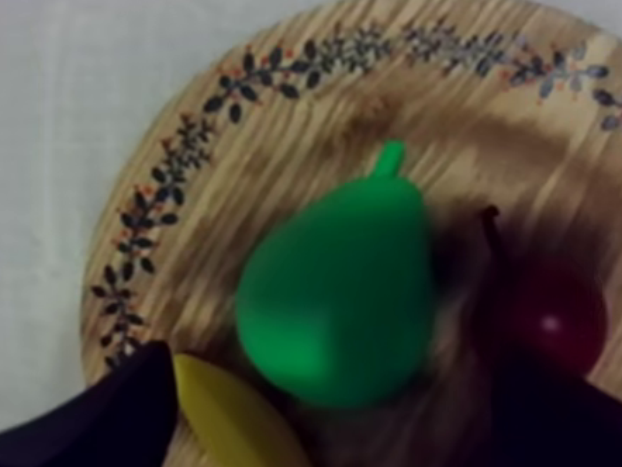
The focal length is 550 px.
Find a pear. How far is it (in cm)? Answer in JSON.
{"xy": [337, 287], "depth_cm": 16.3}
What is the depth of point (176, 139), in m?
0.224
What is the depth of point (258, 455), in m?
0.204
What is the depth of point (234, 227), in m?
0.228
